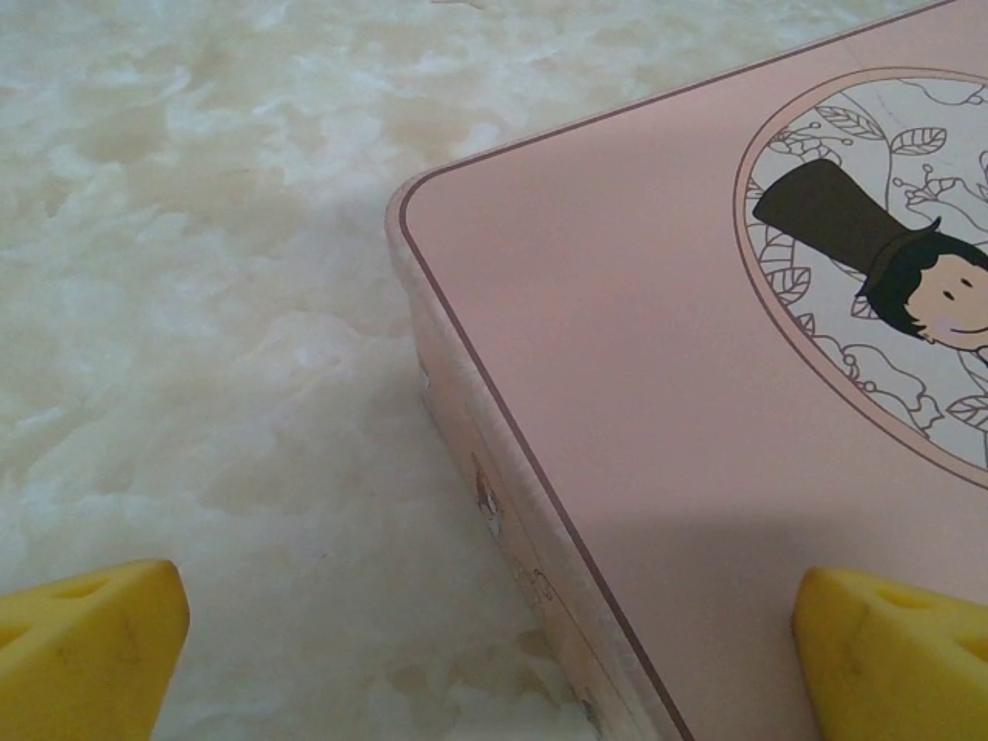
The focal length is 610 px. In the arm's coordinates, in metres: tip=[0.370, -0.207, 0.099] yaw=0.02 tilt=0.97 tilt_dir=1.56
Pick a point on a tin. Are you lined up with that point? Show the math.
Tin: pixel (664, 388)
Spot straight below the gripper: (471, 652)
Error right in the picture ≈ 0.034 m
Error up in the picture ≈ 0.038 m
Picture right, in the arm's axes = (cos(yaw), sin(yaw)) = (cos(0.02), sin(0.02)) = (1.000, 0.020)
Picture up, in the arm's axes = (-sin(yaw), cos(yaw)) = (-0.020, 1.000)
Move = error right × picture right + error up × picture up = 0.034 × (1.000, 0.020) + 0.038 × (-0.020, 1.000) = (0.033, 0.039) m
Target = tip + move = (0.370, -0.207) + (0.033, 0.039) = (0.403, -0.168) m
Distance to move = √(0.033² + 0.039²) = 0.051 m
Lined up (within 0.02 m)? 0.051 ≥ 0.02, so no
